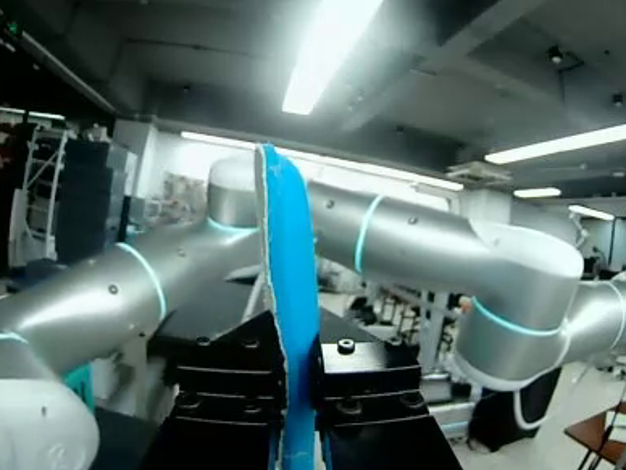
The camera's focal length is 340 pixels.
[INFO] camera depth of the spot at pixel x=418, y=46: 92.8in.
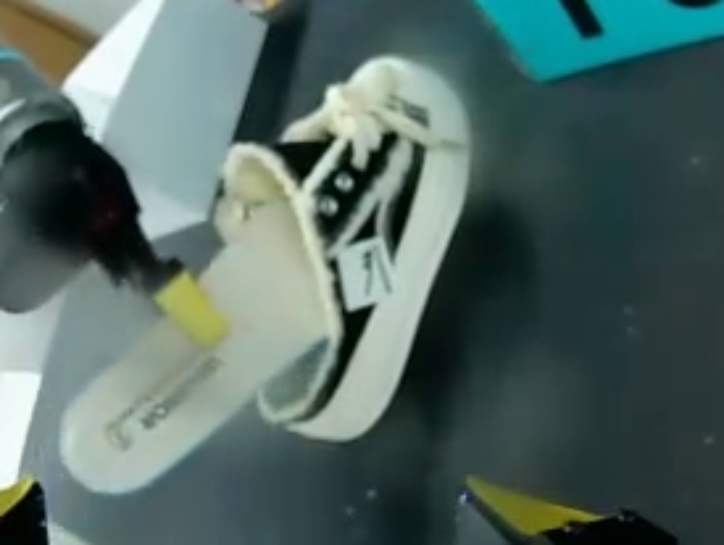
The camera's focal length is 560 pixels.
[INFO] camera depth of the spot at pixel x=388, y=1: 19.6in.
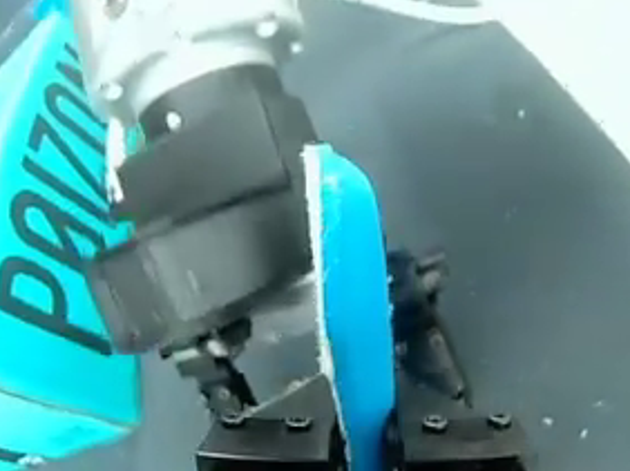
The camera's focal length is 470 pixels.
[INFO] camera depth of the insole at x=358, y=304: 3.3in.
